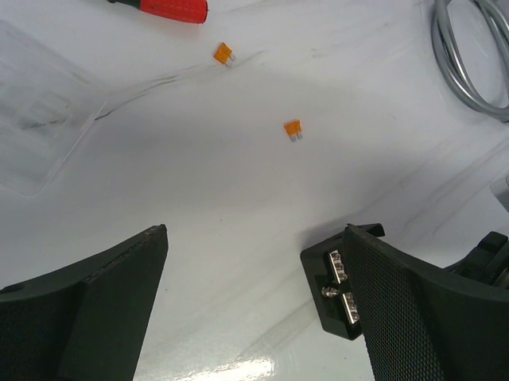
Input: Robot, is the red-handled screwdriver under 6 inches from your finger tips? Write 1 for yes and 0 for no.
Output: 0
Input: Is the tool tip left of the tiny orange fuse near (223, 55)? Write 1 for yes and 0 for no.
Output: 0
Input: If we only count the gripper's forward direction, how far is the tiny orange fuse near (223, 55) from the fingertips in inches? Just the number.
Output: 8.1
